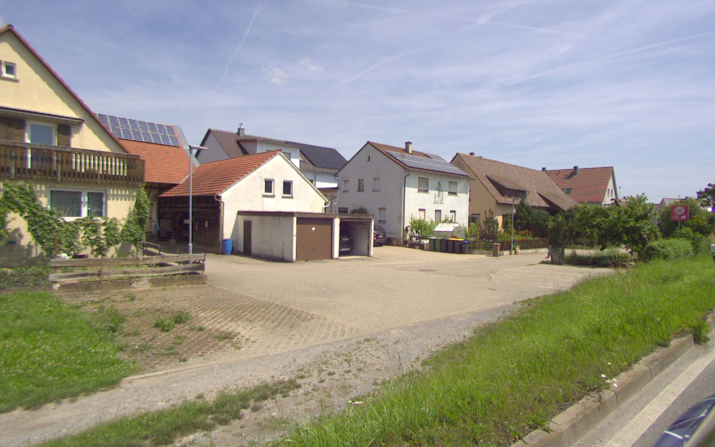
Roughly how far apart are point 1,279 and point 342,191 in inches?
1273

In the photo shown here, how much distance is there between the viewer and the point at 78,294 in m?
10.4

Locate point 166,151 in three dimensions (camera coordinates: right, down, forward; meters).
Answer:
(-16.76, -6.07, 36.04)

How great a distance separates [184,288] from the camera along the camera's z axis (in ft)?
38.9

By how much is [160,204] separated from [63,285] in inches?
950

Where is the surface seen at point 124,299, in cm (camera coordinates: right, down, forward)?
(-562, 177, 986)

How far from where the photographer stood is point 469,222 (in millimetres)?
50315

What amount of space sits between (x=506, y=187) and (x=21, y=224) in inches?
1797

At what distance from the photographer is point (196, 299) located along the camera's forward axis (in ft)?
33.3

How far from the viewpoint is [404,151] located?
4168cm

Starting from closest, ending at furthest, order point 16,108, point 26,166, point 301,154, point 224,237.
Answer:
point 26,166 < point 16,108 < point 224,237 < point 301,154

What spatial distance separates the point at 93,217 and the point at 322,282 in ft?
33.3

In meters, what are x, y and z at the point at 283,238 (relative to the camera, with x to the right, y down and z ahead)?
(-3.95, 0.76, 22.03)

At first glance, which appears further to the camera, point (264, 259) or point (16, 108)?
point (264, 259)

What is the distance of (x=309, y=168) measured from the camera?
144 ft

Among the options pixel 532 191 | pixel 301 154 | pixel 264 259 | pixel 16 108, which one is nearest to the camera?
pixel 16 108

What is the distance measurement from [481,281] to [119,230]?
1503cm

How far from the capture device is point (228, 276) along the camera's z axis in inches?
599

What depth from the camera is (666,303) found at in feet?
22.6

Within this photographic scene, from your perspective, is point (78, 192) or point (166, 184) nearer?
point (78, 192)

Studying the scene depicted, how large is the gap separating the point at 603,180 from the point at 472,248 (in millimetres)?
53004

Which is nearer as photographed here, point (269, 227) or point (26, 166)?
point (26, 166)

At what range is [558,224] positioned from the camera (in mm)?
42509
